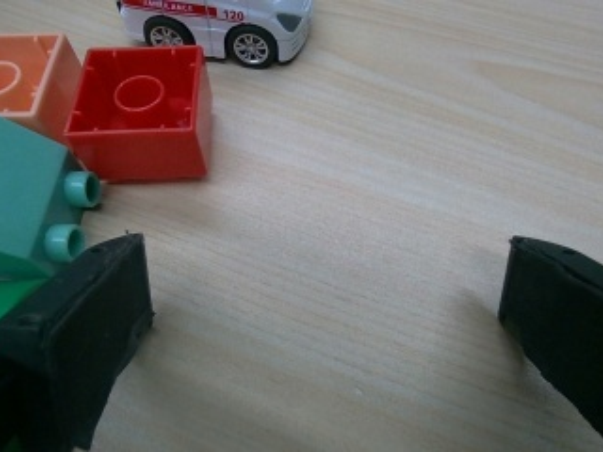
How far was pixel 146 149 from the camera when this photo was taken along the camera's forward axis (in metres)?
0.102

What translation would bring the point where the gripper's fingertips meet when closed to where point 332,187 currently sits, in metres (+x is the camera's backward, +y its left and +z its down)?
(-0.006, -0.003, -0.018)

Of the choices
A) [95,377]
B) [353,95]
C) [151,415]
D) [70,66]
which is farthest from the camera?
[353,95]

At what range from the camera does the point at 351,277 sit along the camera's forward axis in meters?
0.106

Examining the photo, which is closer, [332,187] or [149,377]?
[149,377]

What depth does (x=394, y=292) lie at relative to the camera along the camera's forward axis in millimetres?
104

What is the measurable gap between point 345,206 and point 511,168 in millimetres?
53

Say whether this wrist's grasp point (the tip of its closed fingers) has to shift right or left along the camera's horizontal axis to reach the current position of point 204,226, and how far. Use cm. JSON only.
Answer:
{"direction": "left", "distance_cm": 3.2}

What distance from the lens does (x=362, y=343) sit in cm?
9.8

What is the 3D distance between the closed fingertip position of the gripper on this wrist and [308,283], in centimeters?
1.2

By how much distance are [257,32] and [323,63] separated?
0.086ft

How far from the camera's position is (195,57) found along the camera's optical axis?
0.112 meters

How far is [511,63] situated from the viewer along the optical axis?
0.482ft

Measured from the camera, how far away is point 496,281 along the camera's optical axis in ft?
0.349

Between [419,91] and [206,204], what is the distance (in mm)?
81

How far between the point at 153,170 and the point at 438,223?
7.9 cm

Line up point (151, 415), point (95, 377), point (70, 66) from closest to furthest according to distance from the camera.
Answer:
1. point (95, 377)
2. point (151, 415)
3. point (70, 66)

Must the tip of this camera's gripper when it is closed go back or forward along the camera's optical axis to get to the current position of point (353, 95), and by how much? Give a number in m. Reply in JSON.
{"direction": "forward", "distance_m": 0.024}

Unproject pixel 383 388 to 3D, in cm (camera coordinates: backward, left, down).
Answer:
(-9.3, -1.8, 3.7)

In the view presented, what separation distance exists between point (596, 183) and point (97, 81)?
14.6 cm

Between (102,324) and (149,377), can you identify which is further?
(149,377)

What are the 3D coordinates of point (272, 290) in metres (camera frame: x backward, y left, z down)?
(-0.103, 0.007, 0.016)

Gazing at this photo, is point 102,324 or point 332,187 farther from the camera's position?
point 332,187

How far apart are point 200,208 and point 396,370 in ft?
0.216

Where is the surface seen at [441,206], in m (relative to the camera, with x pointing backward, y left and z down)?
(-0.117, -0.040, -0.006)

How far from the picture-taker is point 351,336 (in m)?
0.098

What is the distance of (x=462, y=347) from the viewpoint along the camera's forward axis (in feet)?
0.322
